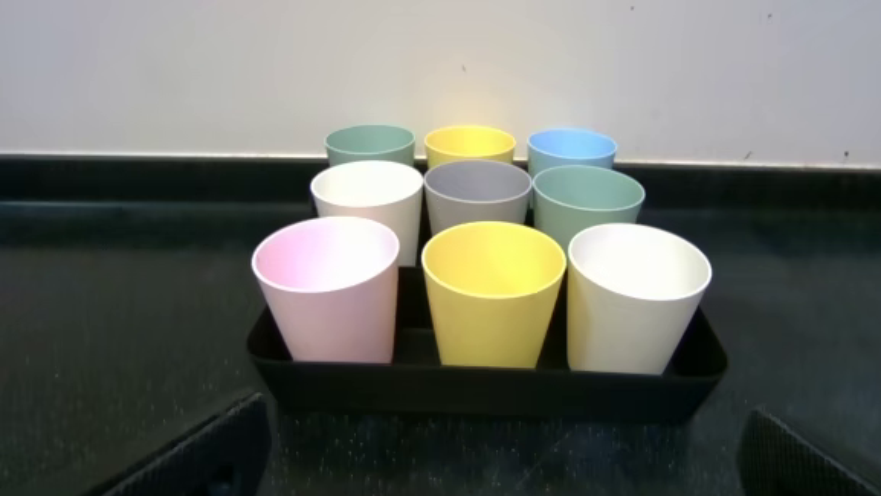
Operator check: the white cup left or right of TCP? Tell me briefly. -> Looks like right.
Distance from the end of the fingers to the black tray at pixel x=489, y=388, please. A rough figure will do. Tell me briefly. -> roughly 0.17 m
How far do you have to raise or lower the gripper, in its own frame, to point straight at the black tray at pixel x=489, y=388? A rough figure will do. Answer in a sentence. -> The gripper should go 0.10 m down.
